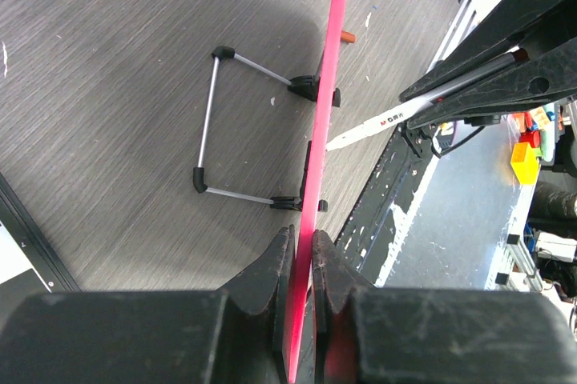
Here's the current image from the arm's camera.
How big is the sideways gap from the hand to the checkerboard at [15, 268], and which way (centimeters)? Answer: About 20.4 centimeters left, I think.
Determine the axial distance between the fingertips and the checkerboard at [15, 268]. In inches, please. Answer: Approximately 1.3 inches.
